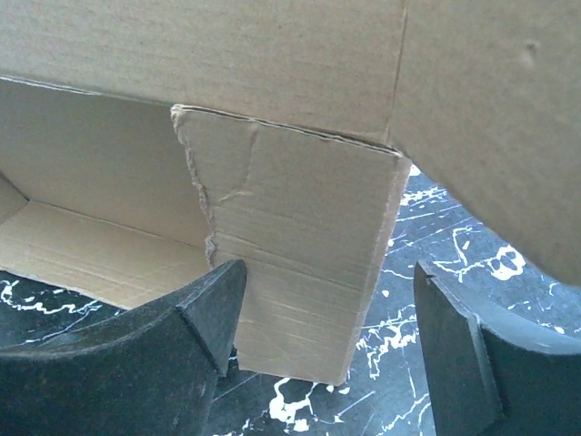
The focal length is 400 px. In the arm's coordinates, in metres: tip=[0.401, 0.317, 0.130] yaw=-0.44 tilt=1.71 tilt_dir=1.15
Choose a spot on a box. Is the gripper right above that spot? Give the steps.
Box: at (251, 67)
Going straight down, the gripper lands at: (311, 349)
Offset right in the picture ≈ -0.026 m
Offset up in the picture ≈ -0.010 m (measured in the arm's xy plane; from this camera angle, the point appears above the landing spot)
Picture right, in the arm's axes = (cos(yaw), sin(yaw)) = (cos(-0.44), sin(-0.44)) = (0.905, -0.426)
Picture up, in the arm's axes = (-sin(yaw), cos(yaw)) = (0.426, 0.905)
Move = offset right · picture right + offset up · picture up = -0.026 · (0.905, -0.426) + (-0.010) · (0.426, 0.905) = (-0.028, 0.002) m
Goal = tip + move = (0.401, 0.317) + (-0.028, 0.002) = (0.373, 0.319) m
Distance to move = √((-0.028)² + 0.002²) = 0.028 m
Lined up (within 0.02 m)? 0.028 ≥ 0.02, so no
